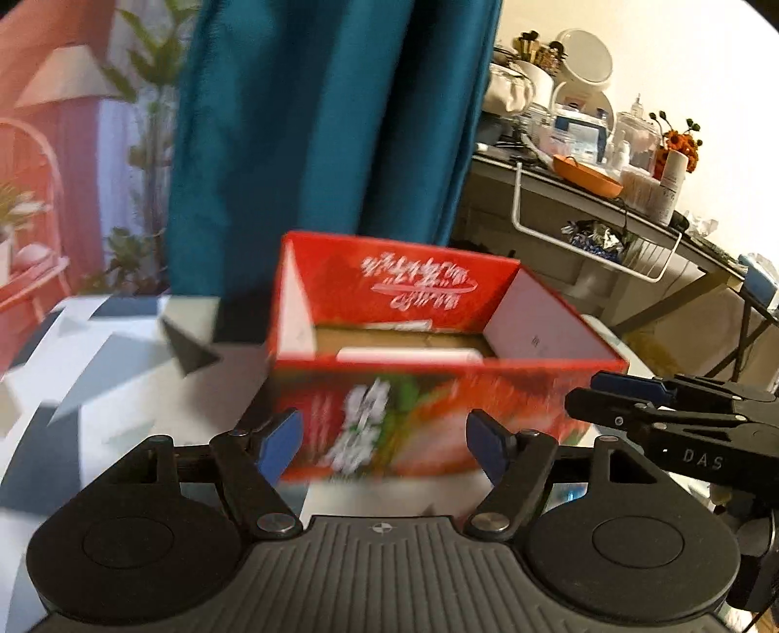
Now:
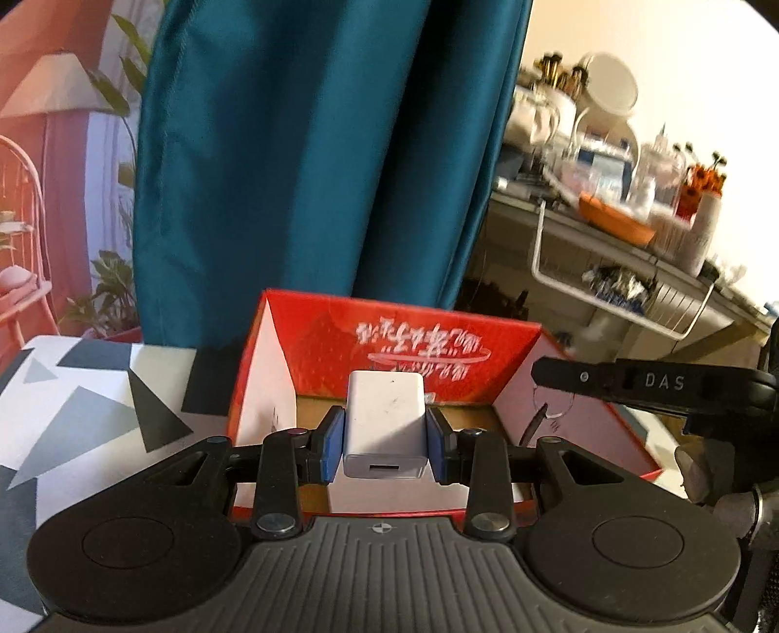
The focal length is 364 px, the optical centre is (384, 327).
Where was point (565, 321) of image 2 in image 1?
[555, 281]
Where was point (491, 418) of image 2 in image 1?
[482, 344]
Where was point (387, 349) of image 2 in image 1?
[389, 281]
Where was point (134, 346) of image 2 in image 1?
[162, 297]
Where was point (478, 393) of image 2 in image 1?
[469, 321]
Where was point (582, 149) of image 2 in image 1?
[558, 117]
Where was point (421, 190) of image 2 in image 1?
[412, 151]
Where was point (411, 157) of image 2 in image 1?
[403, 124]
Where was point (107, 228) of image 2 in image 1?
[119, 207]
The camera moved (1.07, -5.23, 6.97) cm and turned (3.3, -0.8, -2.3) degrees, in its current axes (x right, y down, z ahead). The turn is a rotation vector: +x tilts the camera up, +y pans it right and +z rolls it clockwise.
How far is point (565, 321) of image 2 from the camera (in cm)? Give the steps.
In image 1: (555, 281)
Lens distortion: too large to triangulate
Depth by eye ≈ 107.0 cm
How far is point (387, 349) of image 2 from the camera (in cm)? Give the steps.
In image 1: (389, 281)
Lens distortion: small
With the camera's turn undone = (389, 281) rotated by (-3.3, 0.8, 2.3) degrees = (395, 302)
Parallax in y = 302 - 349 = -47 px
Pixels from centre = 302 - 327 = -25 px
Depth = (focal length * move down - pixels from centre * move ahead) / parallax = (364 * (-5.23) - (-25) * 6.97) / (-47) = (-1903.72 - (-174.25)) / (-47) = -1729.47 / (-47) = 36.8 cm
